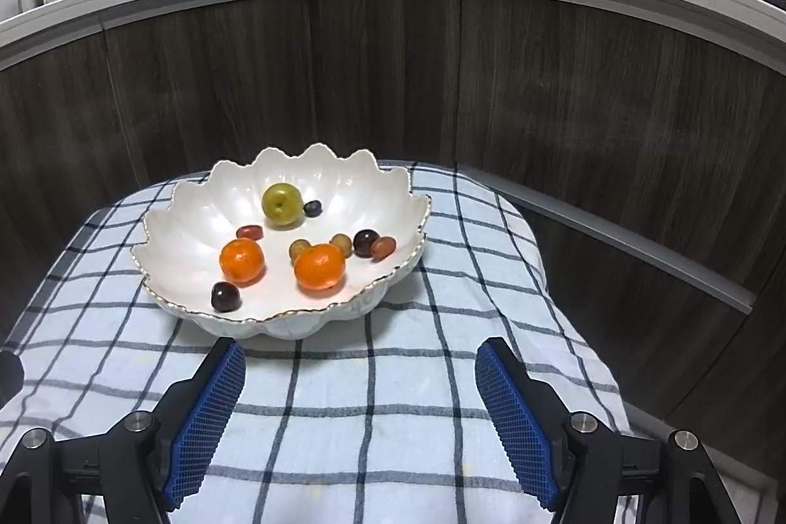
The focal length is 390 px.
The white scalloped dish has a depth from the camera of 40.3 cm.
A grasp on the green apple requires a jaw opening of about 4.8 cm.
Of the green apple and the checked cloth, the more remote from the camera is the green apple.
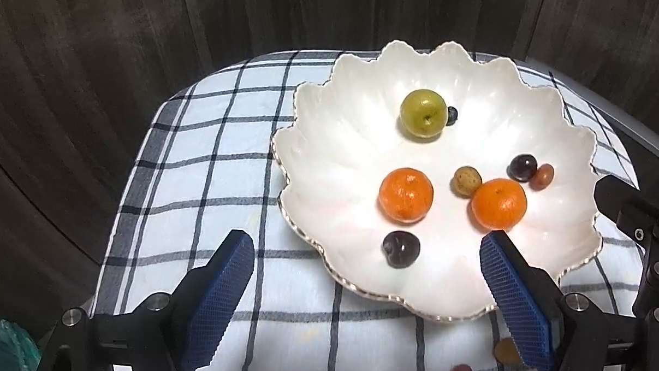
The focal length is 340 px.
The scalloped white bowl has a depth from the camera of 32.4 cm.
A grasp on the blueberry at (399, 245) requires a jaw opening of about 2.7 cm.
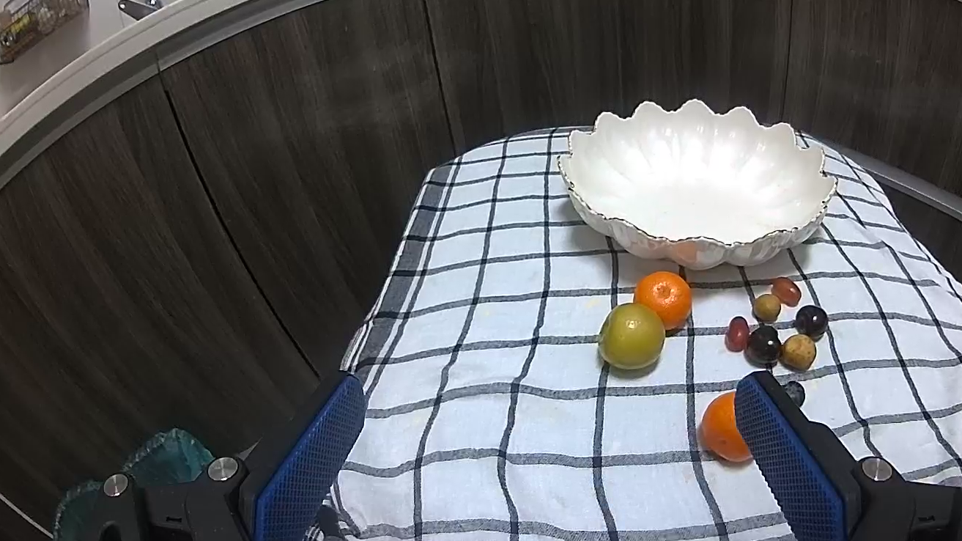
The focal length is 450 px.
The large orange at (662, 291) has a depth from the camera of 33.6 cm.
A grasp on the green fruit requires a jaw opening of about 4.6 cm.
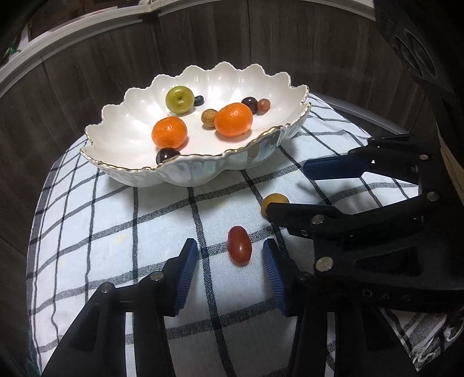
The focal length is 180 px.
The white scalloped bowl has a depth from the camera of 20.1 cm.
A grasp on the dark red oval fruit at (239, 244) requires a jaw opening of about 1.7 cm.
